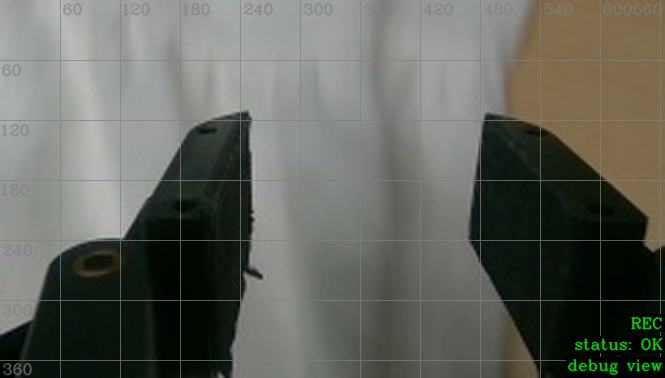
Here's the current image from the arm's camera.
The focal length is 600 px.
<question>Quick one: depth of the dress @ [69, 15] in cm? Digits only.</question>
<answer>20.8</answer>
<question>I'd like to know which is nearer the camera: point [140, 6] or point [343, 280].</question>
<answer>point [343, 280]</answer>
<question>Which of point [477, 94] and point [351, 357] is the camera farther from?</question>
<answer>point [477, 94]</answer>
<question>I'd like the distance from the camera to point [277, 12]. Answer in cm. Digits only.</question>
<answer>20.6</answer>
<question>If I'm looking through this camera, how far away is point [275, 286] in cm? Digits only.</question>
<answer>16.7</answer>
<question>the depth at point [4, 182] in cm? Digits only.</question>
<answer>19.1</answer>
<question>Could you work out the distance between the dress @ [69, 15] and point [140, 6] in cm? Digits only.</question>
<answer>2.6</answer>
